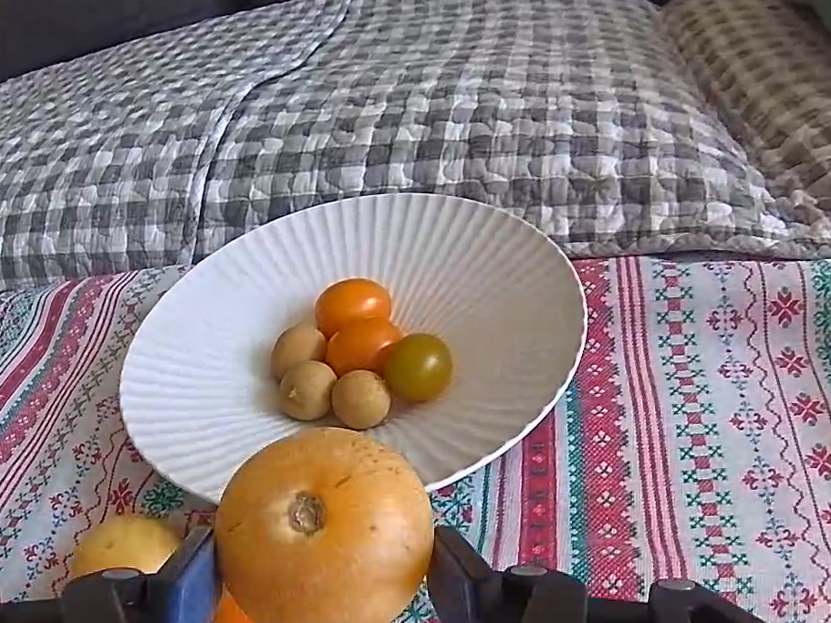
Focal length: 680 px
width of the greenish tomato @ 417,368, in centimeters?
2.9 centimeters.
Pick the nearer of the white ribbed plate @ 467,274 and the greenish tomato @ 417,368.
The greenish tomato.
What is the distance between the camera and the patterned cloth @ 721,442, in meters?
0.240 meters.
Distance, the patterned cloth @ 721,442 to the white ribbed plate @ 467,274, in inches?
5.8 inches.
